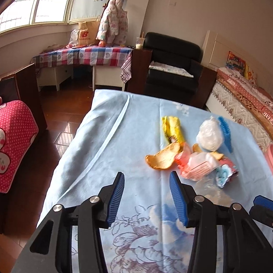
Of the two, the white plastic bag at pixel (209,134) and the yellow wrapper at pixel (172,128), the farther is the yellow wrapper.
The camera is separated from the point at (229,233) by 4.3 cm.
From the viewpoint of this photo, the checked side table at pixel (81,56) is 111.4 cm away.
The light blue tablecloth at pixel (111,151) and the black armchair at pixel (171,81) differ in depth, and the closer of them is the light blue tablecloth.
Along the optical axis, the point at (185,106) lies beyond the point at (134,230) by 22.1 cm.
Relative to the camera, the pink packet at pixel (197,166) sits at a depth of 17.7 cm.
